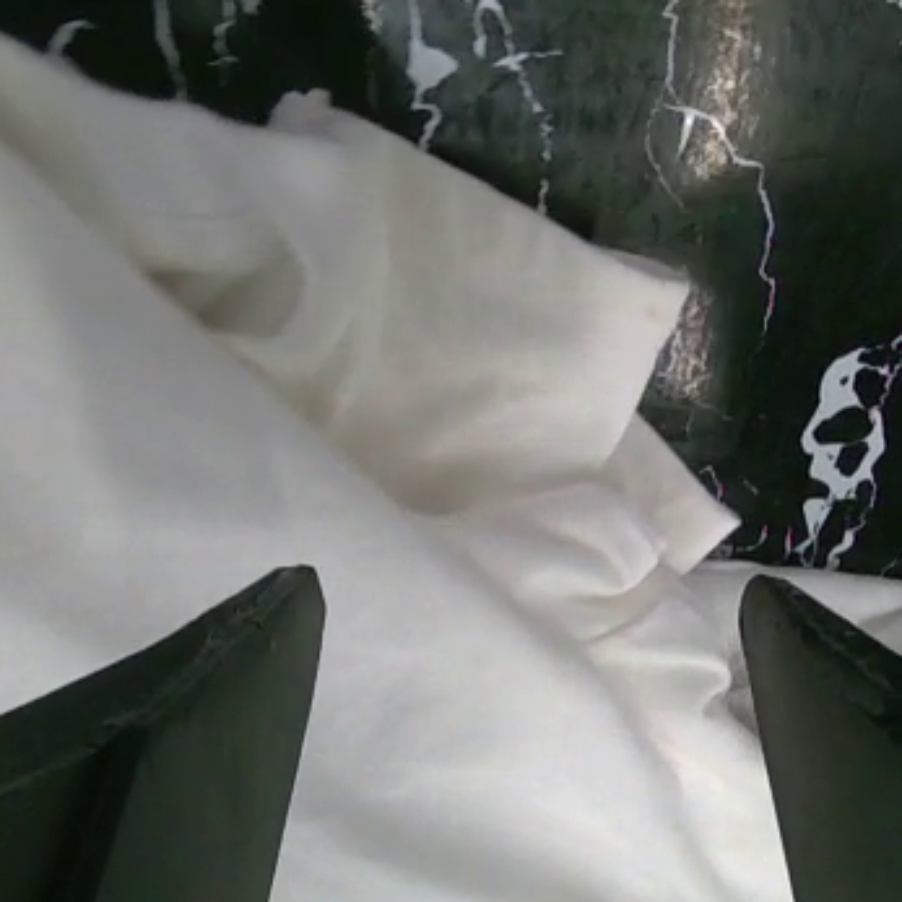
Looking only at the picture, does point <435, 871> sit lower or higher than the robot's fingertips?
lower
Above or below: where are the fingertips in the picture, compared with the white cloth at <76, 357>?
below
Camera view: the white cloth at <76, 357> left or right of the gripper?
left
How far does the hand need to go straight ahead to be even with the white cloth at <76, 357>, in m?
0.034m
